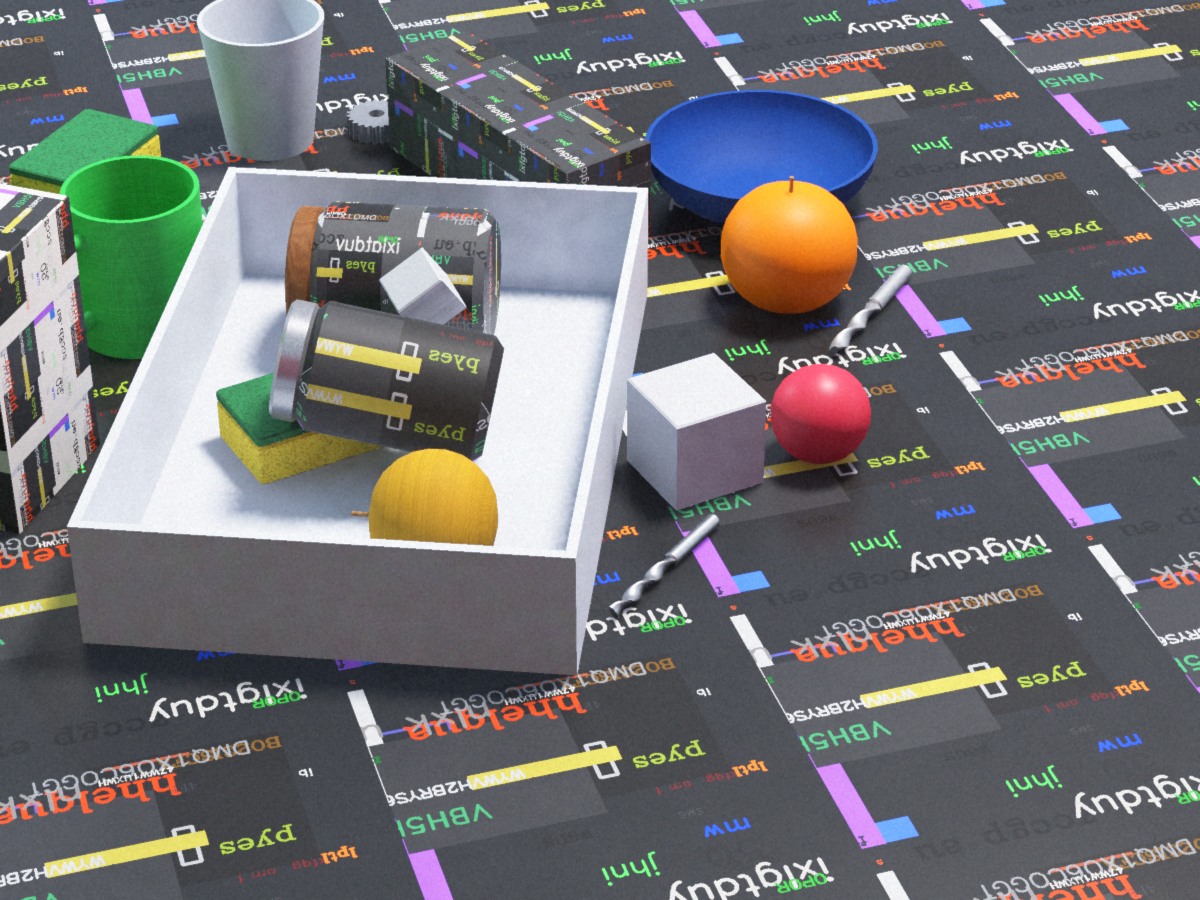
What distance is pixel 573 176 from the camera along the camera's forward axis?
69.46 inches

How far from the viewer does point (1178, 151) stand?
1.923 m

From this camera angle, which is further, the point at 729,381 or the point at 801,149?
the point at 801,149

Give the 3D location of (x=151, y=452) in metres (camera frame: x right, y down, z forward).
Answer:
(-0.250, 0.001, 1.582)

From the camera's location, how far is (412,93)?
1879mm

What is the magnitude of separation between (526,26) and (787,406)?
1.951ft

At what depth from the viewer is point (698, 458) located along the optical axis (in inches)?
61.68

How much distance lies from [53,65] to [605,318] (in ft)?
1.736

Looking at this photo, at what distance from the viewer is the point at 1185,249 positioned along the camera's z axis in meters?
1.815

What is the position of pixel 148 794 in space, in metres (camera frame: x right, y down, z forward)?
(-0.220, 0.168, 1.386)

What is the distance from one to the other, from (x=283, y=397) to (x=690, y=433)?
22.3 centimetres

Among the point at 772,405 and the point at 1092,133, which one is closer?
the point at 772,405

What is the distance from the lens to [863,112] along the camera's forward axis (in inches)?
77.61

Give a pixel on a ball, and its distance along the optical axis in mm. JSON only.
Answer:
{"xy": [820, 414], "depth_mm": 1580}

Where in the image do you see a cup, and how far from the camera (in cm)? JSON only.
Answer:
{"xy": [264, 73], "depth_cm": 187.0}

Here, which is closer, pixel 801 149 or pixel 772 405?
pixel 772 405

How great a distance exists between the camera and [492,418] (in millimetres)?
1652

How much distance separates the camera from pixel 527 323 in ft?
5.703

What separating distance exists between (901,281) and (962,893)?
1.779 ft
